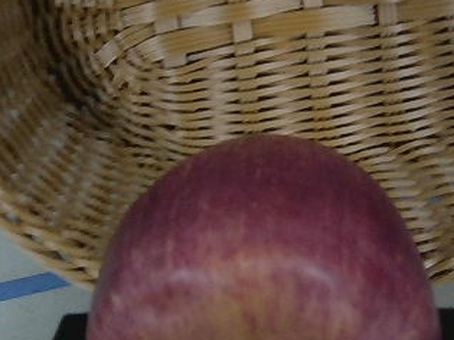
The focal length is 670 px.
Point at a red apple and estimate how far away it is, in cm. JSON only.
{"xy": [264, 309], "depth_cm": 11.6}
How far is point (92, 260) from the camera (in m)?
0.264
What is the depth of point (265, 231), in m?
0.123
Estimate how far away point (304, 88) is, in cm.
30.7
